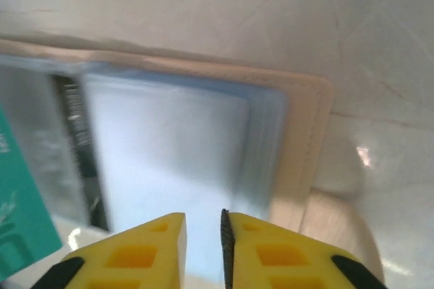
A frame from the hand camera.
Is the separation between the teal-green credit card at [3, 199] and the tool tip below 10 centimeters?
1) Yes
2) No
1
